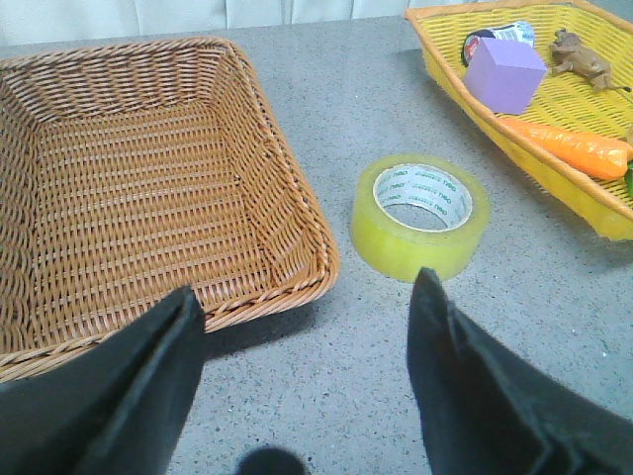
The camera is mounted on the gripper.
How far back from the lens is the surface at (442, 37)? Approximately 0.616 m.
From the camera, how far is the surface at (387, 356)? Close to 0.350 m.
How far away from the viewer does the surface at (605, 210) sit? Around 0.379 m.
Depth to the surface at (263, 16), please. The camera is 0.684 m from the surface at (263, 16).
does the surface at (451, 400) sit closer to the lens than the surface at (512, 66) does yep
